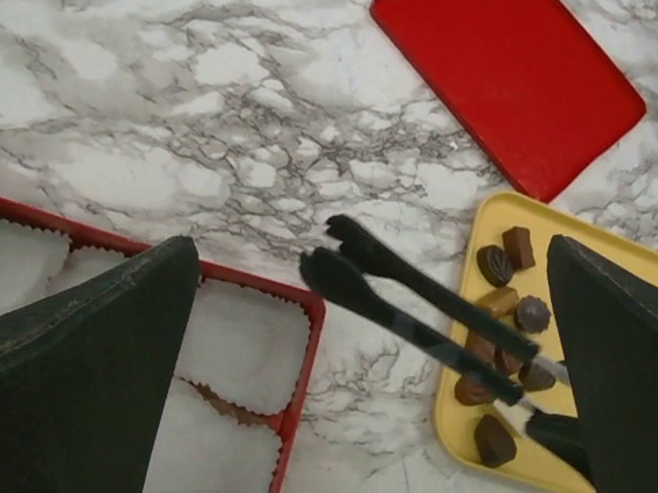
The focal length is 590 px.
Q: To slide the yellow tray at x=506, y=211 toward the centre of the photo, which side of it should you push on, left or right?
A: right
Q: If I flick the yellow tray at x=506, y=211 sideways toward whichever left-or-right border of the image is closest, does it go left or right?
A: right
